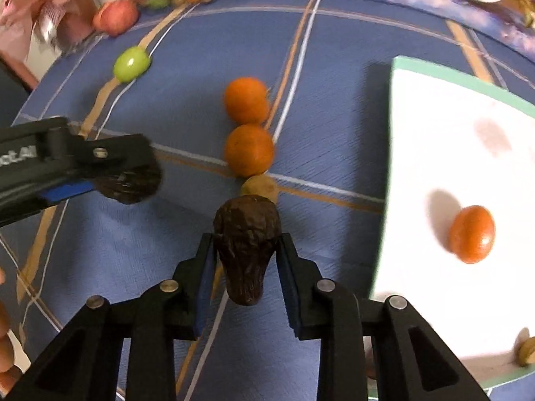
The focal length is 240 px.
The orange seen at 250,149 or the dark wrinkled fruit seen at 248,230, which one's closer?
the dark wrinkled fruit
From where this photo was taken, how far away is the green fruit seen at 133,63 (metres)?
Close to 0.249m.
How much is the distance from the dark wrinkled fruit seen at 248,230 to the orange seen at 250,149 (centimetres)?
Around 6.4cm, point to point.
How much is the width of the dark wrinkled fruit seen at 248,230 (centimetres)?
That'd be about 2.7cm.
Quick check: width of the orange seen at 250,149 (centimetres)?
Just about 3.3cm.
